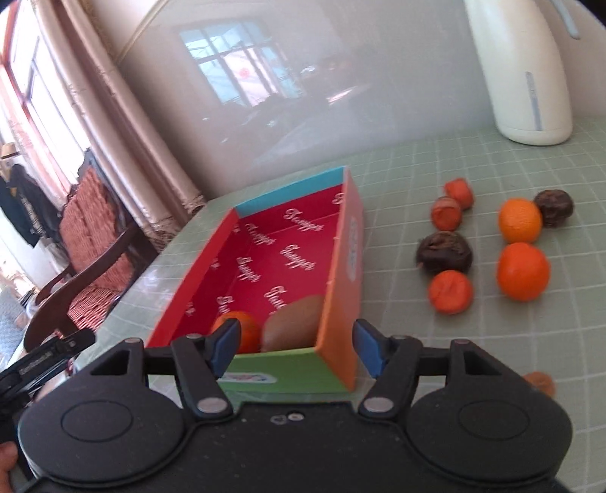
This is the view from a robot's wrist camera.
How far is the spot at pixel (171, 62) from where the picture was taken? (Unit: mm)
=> Around 517 mm.
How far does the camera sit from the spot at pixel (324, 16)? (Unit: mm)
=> It's roughly 348 mm from the lens.
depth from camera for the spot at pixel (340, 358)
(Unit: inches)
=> About 6.2 in from the camera.
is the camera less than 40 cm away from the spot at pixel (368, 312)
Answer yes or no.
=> Yes.
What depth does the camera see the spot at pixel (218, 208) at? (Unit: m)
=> Its depth is about 0.627 m.
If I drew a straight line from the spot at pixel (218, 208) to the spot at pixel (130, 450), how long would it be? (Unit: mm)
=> Estimated: 626 mm.
